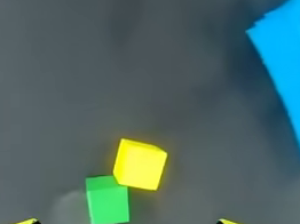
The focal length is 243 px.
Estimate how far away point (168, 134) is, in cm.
20.2
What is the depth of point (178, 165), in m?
0.207
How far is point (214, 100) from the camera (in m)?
0.206
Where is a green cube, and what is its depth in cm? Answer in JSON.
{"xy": [108, 200], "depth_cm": 17.1}
